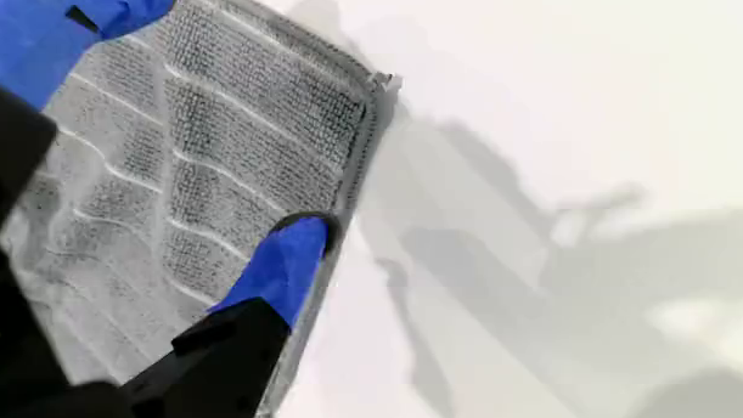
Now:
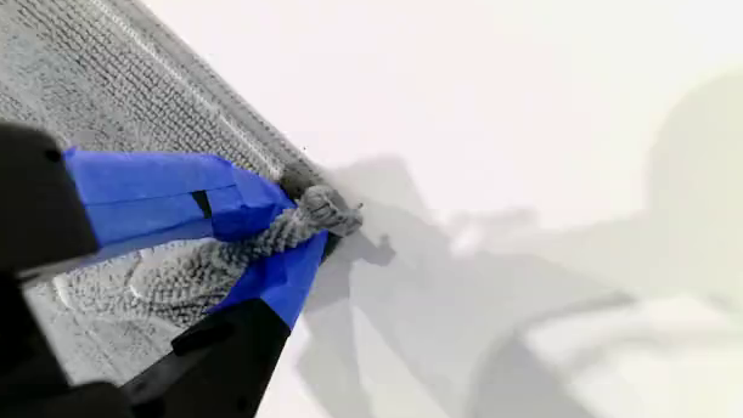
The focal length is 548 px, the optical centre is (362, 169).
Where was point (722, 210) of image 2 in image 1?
out of view
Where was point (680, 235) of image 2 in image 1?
out of view
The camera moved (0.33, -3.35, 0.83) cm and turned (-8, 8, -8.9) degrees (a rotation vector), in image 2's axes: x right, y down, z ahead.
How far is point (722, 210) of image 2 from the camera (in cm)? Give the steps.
Match in image 1: out of view, so can't triangulate
Estimated depth ≈ 10.7 cm
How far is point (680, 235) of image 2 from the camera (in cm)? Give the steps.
Match in image 1: out of view, so can't triangulate
Estimated depth ≈ 11.1 cm
